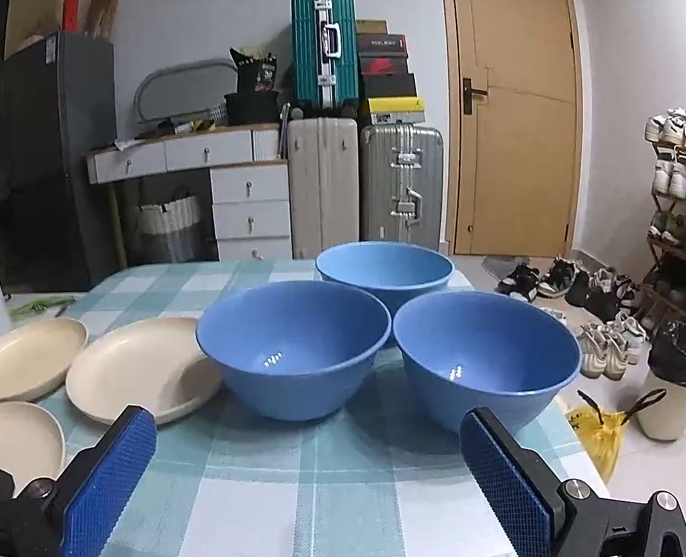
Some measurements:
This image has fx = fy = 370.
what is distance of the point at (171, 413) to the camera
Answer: 27.8cm.
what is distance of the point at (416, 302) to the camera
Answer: 34.8cm.
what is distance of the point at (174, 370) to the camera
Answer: 37.3cm.
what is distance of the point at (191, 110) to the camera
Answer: 173.4cm.
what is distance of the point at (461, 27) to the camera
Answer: 169.0cm.
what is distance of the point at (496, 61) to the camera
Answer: 176.5cm.
